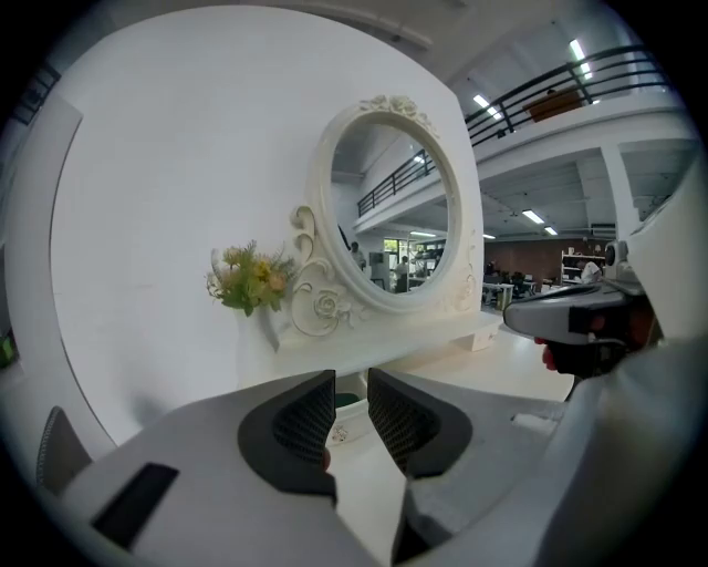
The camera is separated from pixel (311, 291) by 383 millimetres.
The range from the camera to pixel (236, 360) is 311 millimetres.
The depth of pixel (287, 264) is 360 millimetres.
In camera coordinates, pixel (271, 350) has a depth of 352 millimetres.
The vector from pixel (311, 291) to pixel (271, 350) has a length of 168 millimetres.
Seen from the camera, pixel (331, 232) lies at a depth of 373 millimetres.
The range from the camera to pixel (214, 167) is 269 millimetres.
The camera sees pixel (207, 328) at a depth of 295 millimetres.
